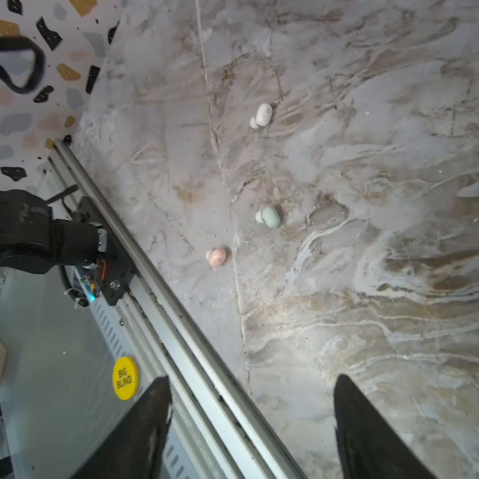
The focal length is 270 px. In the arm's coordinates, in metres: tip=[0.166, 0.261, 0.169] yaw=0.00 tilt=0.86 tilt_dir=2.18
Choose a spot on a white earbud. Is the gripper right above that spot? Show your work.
White earbud: pixel (262, 115)
Where the gripper would land: (352, 337)
Offset right in the image ≈ -0.070 m
Offset up in the image ≈ 0.204 m
Image right, in the arm's axes = (cos(yaw), sin(yaw)) = (cos(0.00), sin(0.00)) = (1.000, 0.000)
Image up, in the arm's axes = (-sin(yaw), cos(yaw)) = (0.000, 1.000)
Move = offset right × image right + offset up × image up = -0.070 × (1.000, 0.000) + 0.204 × (0.000, 1.000) = (-0.070, 0.204) m
Target = tip + move = (0.166, 0.261) + (-0.070, 0.204) = (0.096, 0.465) m
Length of the move = √((-0.070)² + 0.204²) = 0.216 m
Lined up (within 0.02 m)? 0.216 ≥ 0.02, so no
